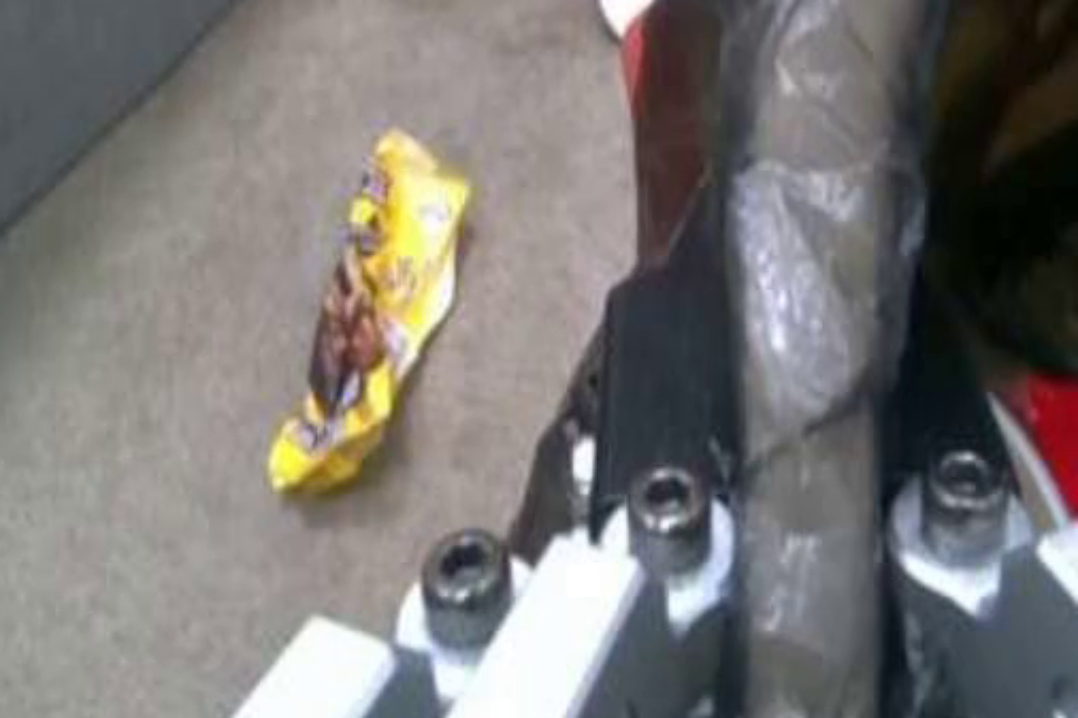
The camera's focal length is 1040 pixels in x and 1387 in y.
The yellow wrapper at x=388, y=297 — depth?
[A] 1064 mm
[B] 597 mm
B
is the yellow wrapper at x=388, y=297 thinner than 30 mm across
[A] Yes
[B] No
B
